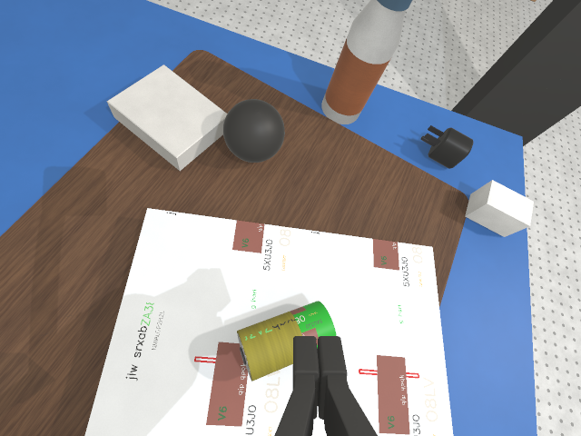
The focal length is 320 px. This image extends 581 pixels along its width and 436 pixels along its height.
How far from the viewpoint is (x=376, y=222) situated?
1.050ft

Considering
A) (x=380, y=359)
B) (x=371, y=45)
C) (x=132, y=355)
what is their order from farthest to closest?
(x=371, y=45)
(x=380, y=359)
(x=132, y=355)

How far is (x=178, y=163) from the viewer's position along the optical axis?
29.0 cm

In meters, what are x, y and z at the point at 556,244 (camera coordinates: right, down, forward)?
(1.071, 0.108, 1.308)

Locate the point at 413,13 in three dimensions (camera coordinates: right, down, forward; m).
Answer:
(0.657, -1.094, 1.732)

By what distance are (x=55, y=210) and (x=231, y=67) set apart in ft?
0.746

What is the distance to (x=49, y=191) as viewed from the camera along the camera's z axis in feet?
0.898

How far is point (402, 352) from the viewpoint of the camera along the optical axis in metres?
0.251

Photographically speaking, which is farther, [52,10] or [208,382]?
[52,10]

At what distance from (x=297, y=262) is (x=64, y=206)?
20.0 centimetres

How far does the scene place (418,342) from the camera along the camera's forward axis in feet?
0.840

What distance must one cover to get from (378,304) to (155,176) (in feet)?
0.737

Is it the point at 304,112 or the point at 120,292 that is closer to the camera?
the point at 120,292

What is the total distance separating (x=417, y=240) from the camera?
321mm

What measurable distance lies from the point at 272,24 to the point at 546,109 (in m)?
1.181

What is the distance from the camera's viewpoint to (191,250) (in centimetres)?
25.1

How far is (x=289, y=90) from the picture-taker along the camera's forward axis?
0.368 meters

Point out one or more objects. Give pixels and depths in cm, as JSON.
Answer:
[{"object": "ball", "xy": [253, 131], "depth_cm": 27.3}, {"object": "book", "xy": [248, 283], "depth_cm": 24.9}, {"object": "block", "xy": [499, 209], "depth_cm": 31.4}, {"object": "bottle", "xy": [364, 58], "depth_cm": 28.4}, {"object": "battery", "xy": [277, 338], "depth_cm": 20.7}, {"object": "charger", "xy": [448, 146], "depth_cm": 33.8}]
